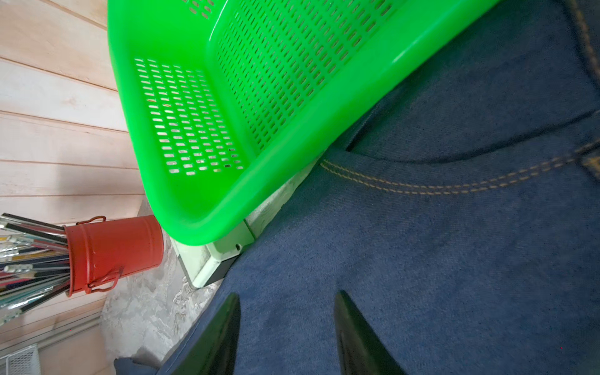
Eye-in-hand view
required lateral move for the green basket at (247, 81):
left
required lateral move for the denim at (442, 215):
right
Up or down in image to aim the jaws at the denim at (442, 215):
up
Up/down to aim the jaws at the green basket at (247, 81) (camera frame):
up
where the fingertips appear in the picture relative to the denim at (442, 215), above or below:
below
